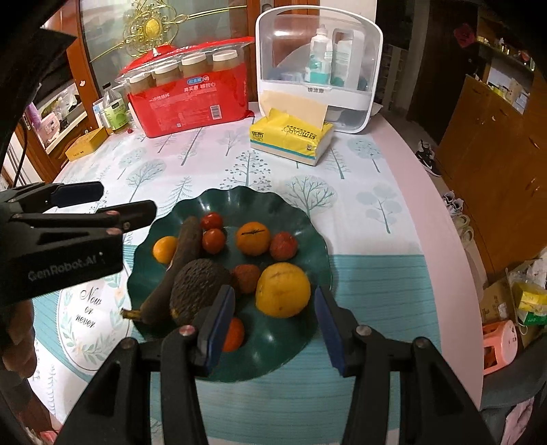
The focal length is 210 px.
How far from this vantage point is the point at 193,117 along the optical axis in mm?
414

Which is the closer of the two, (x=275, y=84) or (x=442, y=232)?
(x=442, y=232)

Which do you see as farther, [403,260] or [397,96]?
[397,96]

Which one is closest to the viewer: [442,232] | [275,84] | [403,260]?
[403,260]

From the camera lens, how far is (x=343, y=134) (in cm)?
41.4

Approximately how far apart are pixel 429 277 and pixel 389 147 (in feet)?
1.026

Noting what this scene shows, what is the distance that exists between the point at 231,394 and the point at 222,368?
35mm

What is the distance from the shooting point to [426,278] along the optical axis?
225mm

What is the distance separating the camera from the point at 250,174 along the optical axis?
13.18 inches

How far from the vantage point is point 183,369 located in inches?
2.11

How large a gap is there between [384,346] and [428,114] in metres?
3.108

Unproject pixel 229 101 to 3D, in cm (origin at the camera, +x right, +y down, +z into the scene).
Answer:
(-10.2, -30.6, 40.1)

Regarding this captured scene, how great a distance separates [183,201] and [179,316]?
16.9cm

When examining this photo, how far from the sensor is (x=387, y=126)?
45.9 centimetres

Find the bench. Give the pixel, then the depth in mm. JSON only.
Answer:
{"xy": [239, 164], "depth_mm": 351}

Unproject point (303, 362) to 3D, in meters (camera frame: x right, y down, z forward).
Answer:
(0.029, 0.129, 0.183)

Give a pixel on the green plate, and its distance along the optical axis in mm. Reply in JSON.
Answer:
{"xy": [191, 202], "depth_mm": 272}

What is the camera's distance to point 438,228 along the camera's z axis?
10.63 inches

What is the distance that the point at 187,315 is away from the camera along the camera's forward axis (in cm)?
15.7
